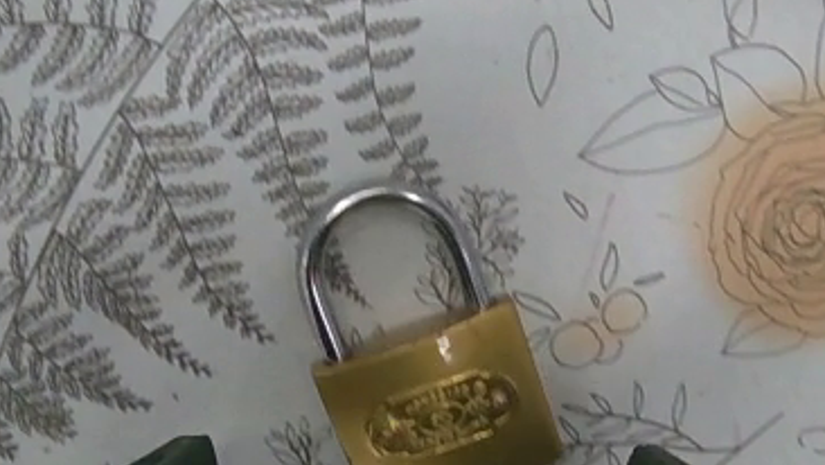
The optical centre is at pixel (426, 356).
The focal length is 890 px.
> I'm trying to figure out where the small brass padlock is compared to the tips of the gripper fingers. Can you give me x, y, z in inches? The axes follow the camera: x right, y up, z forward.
(0.1, 0.3, 0.1)
